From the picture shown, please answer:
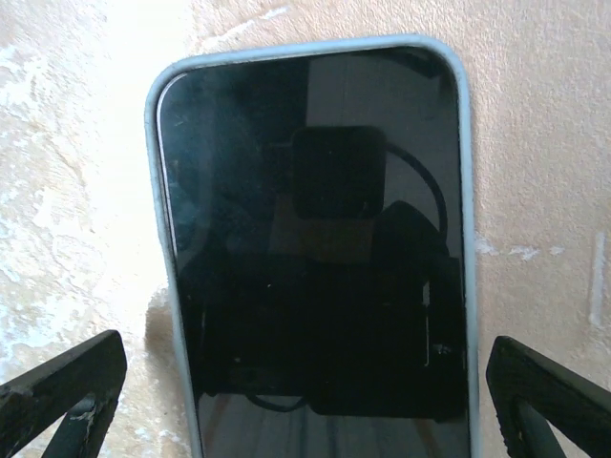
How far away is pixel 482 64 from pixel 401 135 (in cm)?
2.7

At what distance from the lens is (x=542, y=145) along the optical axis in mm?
92

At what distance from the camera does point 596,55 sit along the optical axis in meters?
0.088

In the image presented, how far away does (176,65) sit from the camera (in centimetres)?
9.2

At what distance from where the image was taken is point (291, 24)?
90 mm

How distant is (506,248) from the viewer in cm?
9.7

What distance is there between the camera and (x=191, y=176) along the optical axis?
9.2 cm

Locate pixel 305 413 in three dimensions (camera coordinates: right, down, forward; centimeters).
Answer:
(0.1, 4.9, 9.9)

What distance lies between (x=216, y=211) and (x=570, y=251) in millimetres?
91

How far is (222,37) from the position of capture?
91mm

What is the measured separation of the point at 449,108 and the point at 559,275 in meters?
0.053

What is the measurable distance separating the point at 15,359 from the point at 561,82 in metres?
0.163

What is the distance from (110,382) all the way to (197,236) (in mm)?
40

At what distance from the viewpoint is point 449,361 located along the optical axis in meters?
0.094

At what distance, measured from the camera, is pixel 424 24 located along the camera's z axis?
0.291ft

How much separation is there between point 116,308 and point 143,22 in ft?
0.246

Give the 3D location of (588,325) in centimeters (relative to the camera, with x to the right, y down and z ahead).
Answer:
(7.6, 2.6, 9.9)

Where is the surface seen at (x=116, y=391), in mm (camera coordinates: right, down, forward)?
(-46, 41, 92)
